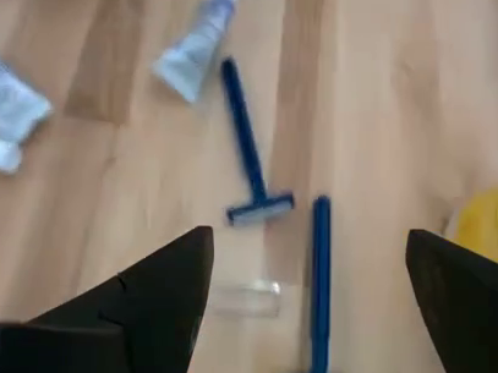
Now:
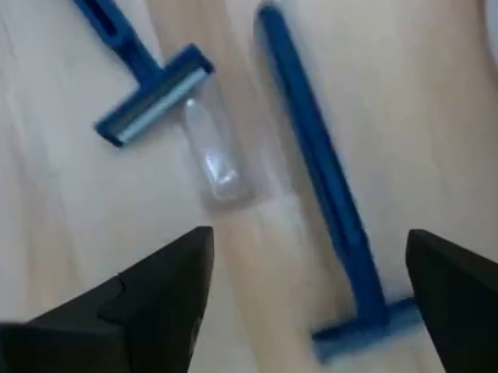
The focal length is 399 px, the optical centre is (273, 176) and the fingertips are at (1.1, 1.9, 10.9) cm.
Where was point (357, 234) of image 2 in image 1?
[327, 327]
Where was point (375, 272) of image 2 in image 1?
[326, 355]
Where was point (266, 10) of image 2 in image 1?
[319, 202]
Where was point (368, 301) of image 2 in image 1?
[318, 369]
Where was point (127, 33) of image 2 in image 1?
[258, 170]
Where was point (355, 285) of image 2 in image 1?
[314, 357]
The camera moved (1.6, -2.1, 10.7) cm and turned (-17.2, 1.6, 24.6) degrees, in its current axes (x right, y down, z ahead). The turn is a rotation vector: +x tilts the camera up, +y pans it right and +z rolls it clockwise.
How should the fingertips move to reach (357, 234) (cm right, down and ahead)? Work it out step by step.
In image 1: (327, 327)
Lens distortion: small
Without the rotation = (327, 327) rotated by (17.2, -1.6, -24.6) degrees = (343, 173)
Shift in y = 173 - 234 = -61 px
Pixels from centre = 173 - 176 = -3 px
Depth = (focal length * move down - pixels from centre * move ahead) / shift = (399 * (-2.1) - (-3) * 10.7) / (-61) = (-837.9 - (-32.1)) / (-61) = -805.8 / (-61) = 13.2 cm
Right of the camera = (x - centre x) * depth / focal length = (357 - 273) * 13.2 / 399 = 2.8 cm
Down from the camera = (y - centre y) * depth / focal length = (234 - 176) * 13.2 / 399 = 1.9 cm
Offset = (right, down, depth) - fingertips = (2.8, 1.9, 13.2) - (1.1, 1.9, 10.9) = (1.7, 0.0, 2.3) cm
Would the fingertips close on that exact spot? no
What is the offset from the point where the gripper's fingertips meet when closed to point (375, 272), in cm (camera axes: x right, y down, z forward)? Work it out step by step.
In image 1: (326, 355)
Lens distortion: small
Without the rotation = (326, 355) rotated by (17.2, -1.6, -24.6) degrees = (352, 195)
Shift in y = 195 - 272 = -77 px
Pixels from centre = 195 - 176 = 19 px
Depth = (focal length * move down - pixels from centre * move ahead) / shift = (399 * (-2.1) - 19 * 10.7) / (-77) = (-837.9 - 203.3) / (-77) = -1041.2 / (-77) = 13.5 cm
Right of the camera = (x - centre x) * depth / focal length = (375 - 273) * 13.5 / 399 = 3.5 cm
Down from the camera = (y - centre y) * depth / focal length = (272 - 176) * 13.5 / 399 = 3.2 cm
Offset = (right, down, depth) - fingertips = (3.5, 3.2, 13.5) - (1.1, 1.9, 10.9) = (2.4, 1.3, 2.6) cm
Would the fingertips close on that exact spot? no
